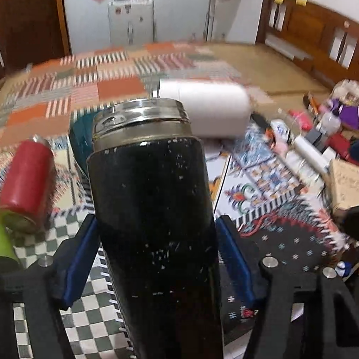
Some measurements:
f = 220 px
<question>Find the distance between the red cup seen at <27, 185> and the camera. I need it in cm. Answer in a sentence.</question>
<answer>The red cup seen at <27, 185> has a depth from the camera of 19.5 cm.</answer>
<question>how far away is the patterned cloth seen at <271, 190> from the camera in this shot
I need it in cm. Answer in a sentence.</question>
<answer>The camera sees the patterned cloth seen at <271, 190> at a depth of 27.8 cm.</answer>
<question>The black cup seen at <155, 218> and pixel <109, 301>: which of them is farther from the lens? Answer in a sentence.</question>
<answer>Comparing the black cup seen at <155, 218> with pixel <109, 301>, the object at greater depth is pixel <109, 301>.</answer>
